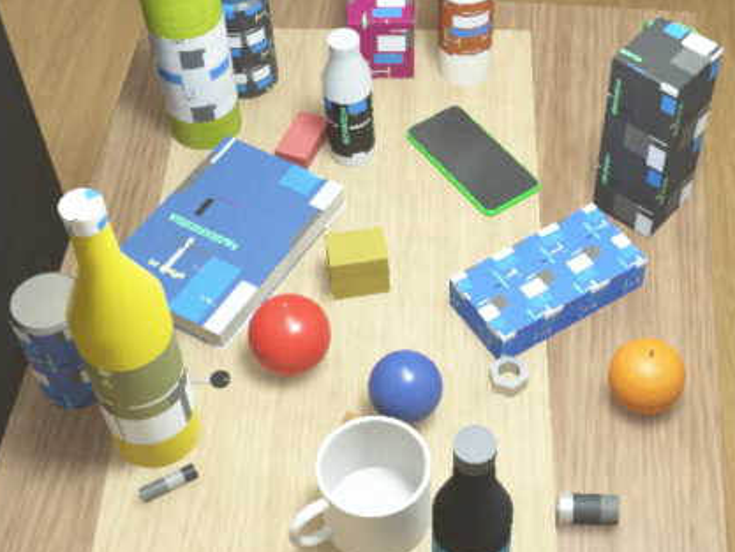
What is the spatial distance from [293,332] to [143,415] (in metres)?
0.151

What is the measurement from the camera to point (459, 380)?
115.3cm

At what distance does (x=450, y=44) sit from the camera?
135.6 cm

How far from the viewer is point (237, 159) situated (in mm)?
1301

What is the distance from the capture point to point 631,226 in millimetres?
1253

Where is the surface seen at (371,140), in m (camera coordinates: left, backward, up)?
(-0.004, -1.309, 0.140)

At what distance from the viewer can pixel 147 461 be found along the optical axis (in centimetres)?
110.2

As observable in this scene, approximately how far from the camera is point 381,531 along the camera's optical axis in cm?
100.2

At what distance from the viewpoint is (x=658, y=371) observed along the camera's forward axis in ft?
3.534

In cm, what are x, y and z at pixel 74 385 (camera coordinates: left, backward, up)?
(25.5, -112.3, -9.6)

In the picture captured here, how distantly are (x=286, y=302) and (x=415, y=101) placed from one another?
352 millimetres

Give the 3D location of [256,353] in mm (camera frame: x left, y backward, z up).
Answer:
(98, -1132, -69)

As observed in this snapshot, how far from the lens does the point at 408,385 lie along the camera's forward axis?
107.8 centimetres

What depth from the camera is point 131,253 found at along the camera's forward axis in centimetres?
123.0
